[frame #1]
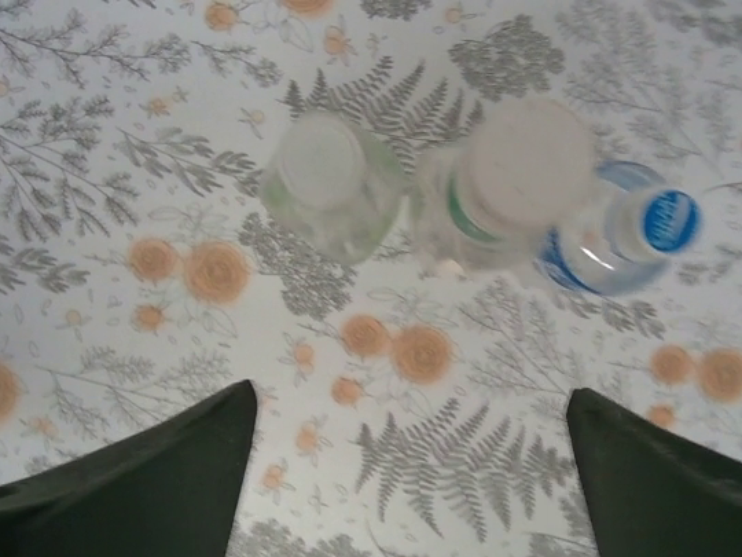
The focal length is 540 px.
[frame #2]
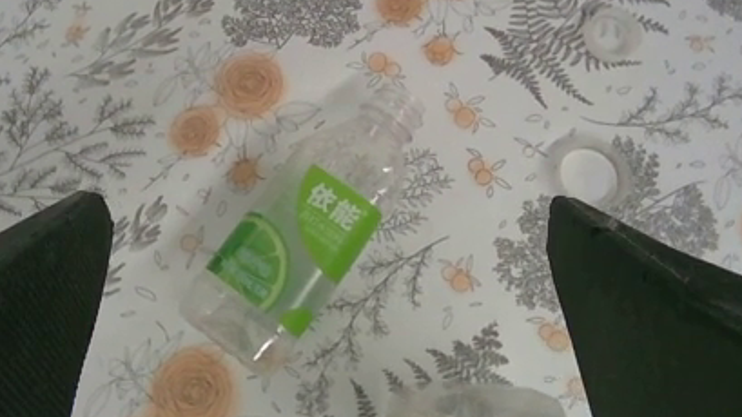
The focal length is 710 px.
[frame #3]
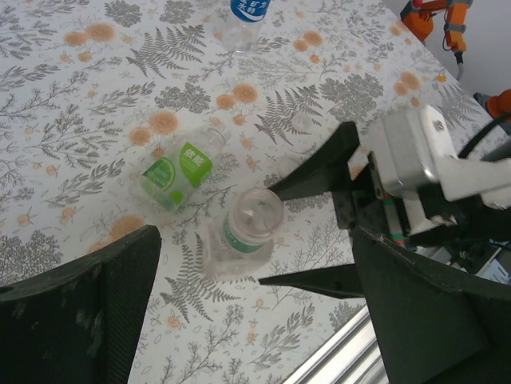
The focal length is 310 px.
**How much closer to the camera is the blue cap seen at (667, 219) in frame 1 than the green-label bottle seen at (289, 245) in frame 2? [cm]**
12.7 centimeters

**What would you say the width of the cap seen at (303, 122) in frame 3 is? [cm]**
3.3 centimeters

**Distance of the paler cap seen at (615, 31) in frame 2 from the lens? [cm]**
43.9 centimeters

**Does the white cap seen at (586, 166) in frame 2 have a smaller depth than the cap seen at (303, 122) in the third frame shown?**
yes

